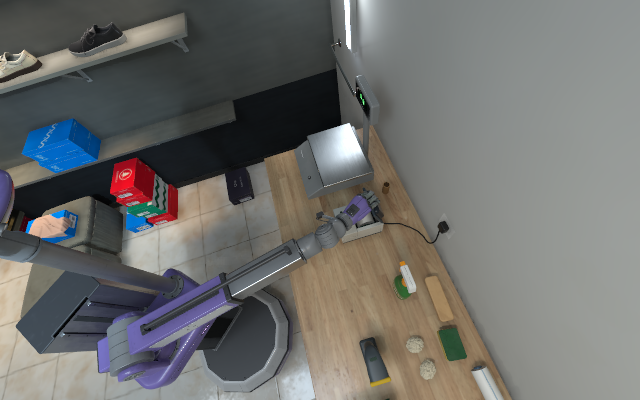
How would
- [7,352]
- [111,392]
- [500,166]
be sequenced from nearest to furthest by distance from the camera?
[500,166] → [111,392] → [7,352]

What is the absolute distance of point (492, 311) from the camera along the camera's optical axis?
0.823 metres

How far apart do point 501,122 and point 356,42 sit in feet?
3.244

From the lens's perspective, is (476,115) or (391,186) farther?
(391,186)

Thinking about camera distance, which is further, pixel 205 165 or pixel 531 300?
pixel 205 165

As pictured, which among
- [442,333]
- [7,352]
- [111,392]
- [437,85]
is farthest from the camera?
[7,352]

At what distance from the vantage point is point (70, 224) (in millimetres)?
2007

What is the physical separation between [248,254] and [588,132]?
210.3 centimetres

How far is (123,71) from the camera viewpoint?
1.573m

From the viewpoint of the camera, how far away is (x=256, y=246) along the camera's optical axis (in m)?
2.188

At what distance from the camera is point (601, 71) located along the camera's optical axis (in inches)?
13.93

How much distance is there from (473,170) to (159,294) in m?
1.170

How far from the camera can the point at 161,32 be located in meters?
1.343

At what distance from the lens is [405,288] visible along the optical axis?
0.918 m

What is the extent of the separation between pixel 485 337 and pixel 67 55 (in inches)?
90.69

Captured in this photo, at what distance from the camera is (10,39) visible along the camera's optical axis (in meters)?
1.311

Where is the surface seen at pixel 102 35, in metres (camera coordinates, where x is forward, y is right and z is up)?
(1.287, -1.063, 0.804)

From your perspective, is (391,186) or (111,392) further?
(111,392)

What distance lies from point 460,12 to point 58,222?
8.831ft

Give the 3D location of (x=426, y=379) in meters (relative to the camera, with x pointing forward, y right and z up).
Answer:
(0.883, 0.357, -0.602)

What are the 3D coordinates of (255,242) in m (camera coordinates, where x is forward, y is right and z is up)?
(2.205, -0.540, -0.356)

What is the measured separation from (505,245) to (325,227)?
48.7 cm

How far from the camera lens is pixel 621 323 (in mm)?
433
